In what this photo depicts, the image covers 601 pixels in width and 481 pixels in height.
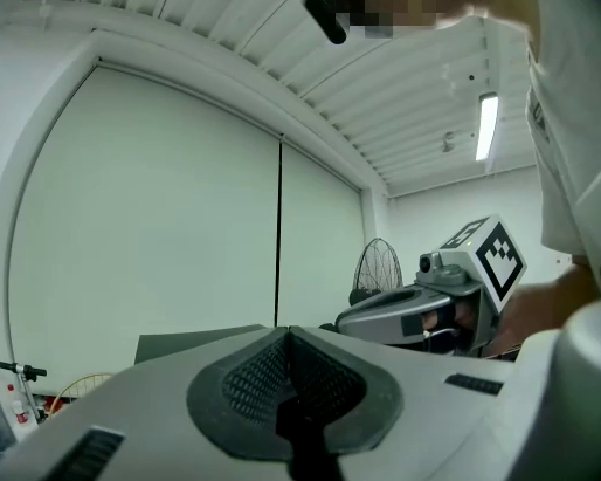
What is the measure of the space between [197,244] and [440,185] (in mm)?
3781

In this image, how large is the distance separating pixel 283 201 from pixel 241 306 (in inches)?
37.01

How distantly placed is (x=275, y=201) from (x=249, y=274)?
2.153ft

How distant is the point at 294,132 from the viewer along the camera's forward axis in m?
1.618

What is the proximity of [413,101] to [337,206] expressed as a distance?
4.874 ft

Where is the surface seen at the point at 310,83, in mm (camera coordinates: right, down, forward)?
(113, -1473, 1350)

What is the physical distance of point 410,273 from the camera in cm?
285.5

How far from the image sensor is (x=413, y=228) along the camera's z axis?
295.8 cm

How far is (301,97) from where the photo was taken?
4.934ft

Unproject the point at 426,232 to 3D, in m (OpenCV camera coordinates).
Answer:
(2.240, -0.155, 2.809)

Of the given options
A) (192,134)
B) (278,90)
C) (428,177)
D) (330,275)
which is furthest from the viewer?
(428,177)

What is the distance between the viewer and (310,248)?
5.673ft

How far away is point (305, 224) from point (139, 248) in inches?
53.62

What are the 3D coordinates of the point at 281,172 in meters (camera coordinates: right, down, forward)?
(-0.175, -0.634, 1.580)

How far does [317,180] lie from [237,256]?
51.02 inches

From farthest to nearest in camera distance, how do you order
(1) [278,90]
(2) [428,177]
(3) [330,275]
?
(2) [428,177] > (3) [330,275] > (1) [278,90]

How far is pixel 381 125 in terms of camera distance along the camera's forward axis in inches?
71.27

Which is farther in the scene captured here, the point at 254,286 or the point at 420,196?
the point at 420,196

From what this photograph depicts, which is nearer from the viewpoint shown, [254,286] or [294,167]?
[254,286]

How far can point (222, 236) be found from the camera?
3.678 feet

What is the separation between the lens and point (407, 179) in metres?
2.933

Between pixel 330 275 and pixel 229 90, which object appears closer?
pixel 229 90

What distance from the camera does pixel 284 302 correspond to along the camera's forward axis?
1420 mm
